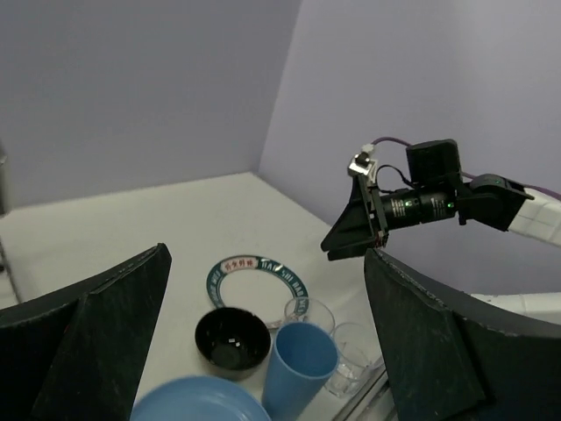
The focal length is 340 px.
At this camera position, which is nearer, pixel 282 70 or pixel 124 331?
pixel 124 331

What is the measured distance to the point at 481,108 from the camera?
73.1 centimetres

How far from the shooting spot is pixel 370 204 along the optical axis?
0.50m

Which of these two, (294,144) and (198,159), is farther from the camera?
(294,144)

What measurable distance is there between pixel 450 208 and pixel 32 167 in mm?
784

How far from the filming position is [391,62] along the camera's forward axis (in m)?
0.84

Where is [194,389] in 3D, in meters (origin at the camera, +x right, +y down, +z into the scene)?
(-0.115, 0.239, 0.460)

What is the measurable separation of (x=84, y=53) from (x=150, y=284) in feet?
2.32

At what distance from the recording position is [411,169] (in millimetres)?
507

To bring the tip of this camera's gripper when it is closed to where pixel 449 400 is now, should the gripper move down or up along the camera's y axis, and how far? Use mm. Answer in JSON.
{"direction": "down", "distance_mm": 24}

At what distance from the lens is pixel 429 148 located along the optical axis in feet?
1.58

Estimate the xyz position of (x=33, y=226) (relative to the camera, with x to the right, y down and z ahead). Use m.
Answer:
(-0.489, 0.028, 0.676)

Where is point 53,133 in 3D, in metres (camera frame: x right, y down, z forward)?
(-0.459, -0.160, 0.689)

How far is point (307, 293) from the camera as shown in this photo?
69.1 cm

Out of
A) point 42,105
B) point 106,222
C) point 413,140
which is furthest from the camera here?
point 413,140

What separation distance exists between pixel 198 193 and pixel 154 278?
0.85 metres

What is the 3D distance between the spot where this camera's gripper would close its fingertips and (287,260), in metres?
0.66

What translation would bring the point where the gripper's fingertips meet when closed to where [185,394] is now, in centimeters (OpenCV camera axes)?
(-11.9, 22.4, 30.5)

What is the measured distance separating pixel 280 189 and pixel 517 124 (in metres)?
0.69

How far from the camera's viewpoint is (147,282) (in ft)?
0.41

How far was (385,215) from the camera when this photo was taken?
51.5 cm

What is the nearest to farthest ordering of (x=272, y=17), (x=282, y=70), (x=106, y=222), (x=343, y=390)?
(x=343, y=390)
(x=106, y=222)
(x=272, y=17)
(x=282, y=70)

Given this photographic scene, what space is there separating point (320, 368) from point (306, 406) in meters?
0.05

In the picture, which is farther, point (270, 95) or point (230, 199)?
point (270, 95)

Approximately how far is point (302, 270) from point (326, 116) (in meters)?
0.47

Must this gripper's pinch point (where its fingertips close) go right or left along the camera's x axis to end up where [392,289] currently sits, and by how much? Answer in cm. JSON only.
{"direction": "right", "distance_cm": 4.3}

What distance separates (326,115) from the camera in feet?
3.25
